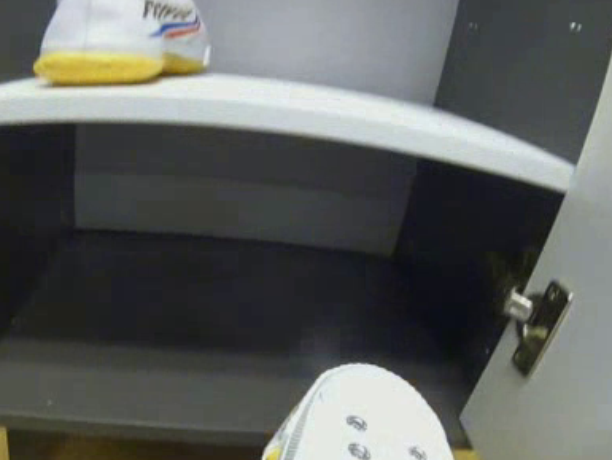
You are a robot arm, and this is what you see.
camera to the surface at column 207, row 129 distance pls
[centimeters] Tell me briefly.
It's 52.8cm away.

Which is farther away in this picture, the surface at column 402, row 188 or the surface at column 191, row 83? Tell me briefly.
I think the surface at column 402, row 188.

Compute the norm of the vector from the surface at column 393, row 226 to the surface at column 191, row 83. [centimeters] Tell me briefly.
34.6cm or so.

Is the surface at column 393, row 226 more remote from the camera than the surface at column 286, row 315? (yes/no)
Yes

Find the distance between the surface at column 250, row 378 and the camera. [centimeters] Tell me briefly.
34.5cm from the camera.

depth from camera for the surface at column 387, row 81
[centimeters] Tell me briefly.
51.2cm or so.

Report the point-to-point distance between the surface at column 207, row 129 and the surface at column 286, row 315. [centimeters] Tell me briefly.
It comes to 24.0cm.

